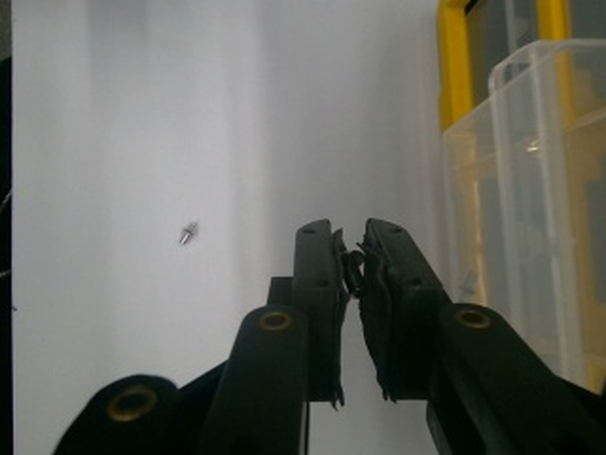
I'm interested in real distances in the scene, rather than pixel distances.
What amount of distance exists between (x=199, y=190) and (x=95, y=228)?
0.08 metres

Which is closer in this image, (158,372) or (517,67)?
(517,67)

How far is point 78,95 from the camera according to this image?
0.964 ft

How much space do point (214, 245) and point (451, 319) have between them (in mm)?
242

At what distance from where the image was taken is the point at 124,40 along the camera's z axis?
0.30m

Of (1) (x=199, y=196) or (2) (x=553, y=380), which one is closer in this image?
(2) (x=553, y=380)

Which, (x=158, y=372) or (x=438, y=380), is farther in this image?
(x=158, y=372)

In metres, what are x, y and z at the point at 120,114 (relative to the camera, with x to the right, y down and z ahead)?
(-0.131, -0.081, 0.296)

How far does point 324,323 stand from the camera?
0.08 metres

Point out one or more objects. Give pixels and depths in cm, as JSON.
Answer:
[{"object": "screw", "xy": [190, 232], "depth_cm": 29.6}]

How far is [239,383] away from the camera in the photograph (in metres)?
0.06

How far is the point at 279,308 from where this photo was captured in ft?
0.25

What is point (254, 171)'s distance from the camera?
1.000 feet

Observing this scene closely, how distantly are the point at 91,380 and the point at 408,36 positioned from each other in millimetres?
346

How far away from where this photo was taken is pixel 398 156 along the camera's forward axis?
1.046ft

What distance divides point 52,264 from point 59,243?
15 millimetres

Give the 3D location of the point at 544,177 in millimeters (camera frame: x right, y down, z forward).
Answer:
(71, -15, 119)

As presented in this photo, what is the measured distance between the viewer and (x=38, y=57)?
11.51 inches
